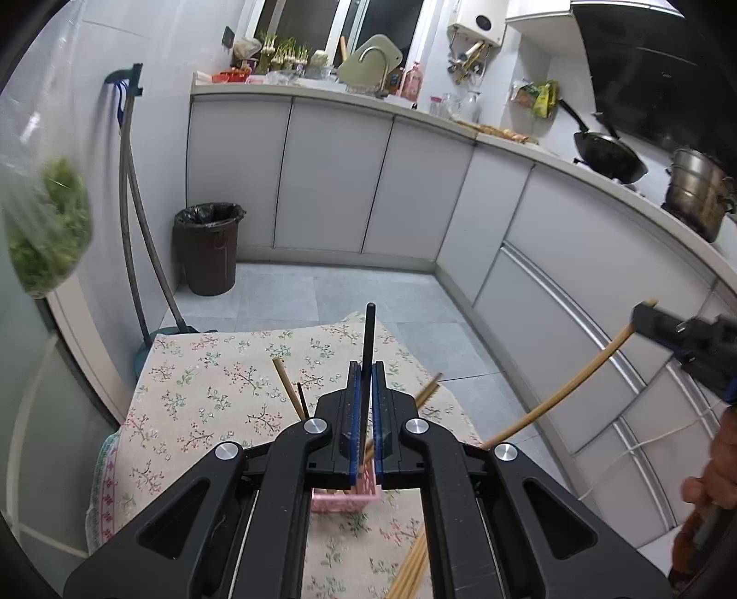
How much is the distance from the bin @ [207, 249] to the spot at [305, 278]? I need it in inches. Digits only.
18.4
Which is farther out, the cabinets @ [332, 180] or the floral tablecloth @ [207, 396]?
cabinets
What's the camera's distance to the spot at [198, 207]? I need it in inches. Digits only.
36.8
